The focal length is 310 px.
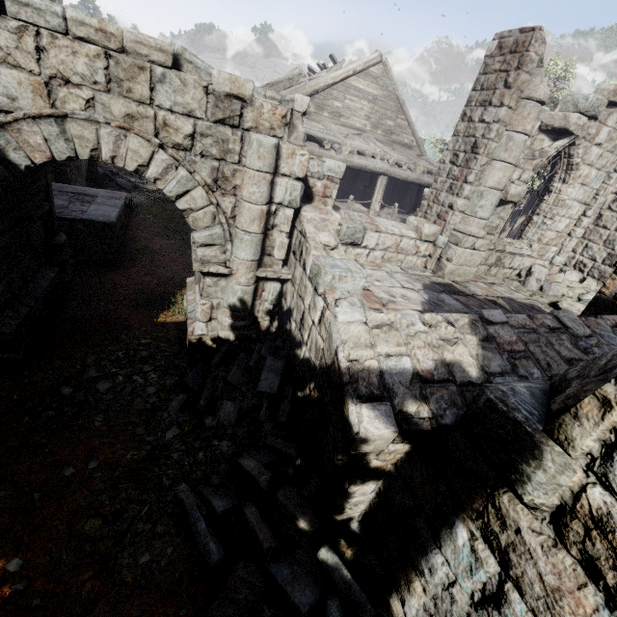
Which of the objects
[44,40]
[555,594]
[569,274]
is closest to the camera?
[555,594]

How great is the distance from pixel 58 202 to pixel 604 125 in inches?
597

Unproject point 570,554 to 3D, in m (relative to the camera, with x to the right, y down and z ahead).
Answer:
(1.44, 1.35, 1.69)

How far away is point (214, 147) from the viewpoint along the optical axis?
4.75m

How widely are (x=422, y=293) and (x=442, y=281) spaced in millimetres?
1525

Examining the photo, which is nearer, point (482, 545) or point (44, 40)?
point (482, 545)

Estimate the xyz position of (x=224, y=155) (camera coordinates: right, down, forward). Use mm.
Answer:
(-1326, -2401, 4848)

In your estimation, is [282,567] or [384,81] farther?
[384,81]

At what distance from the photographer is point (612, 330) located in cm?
362

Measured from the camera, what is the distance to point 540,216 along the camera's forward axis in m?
9.74

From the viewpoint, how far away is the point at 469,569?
7.37ft

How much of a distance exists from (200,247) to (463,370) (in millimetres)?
4535

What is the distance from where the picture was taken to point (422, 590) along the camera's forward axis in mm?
2645

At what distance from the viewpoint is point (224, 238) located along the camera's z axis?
5512 mm

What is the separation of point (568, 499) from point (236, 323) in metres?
5.37

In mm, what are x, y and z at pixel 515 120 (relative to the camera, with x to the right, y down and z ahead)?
(4650, -4217, 6938)

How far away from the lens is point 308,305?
5281mm

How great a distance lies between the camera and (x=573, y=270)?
405 inches

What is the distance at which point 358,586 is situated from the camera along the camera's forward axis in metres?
3.01

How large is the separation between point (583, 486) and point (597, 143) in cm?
1100

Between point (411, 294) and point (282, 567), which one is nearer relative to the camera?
point (282, 567)

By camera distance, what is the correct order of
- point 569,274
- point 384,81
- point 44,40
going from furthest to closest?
point 384,81 > point 569,274 > point 44,40

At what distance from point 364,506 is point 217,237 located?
4578 mm
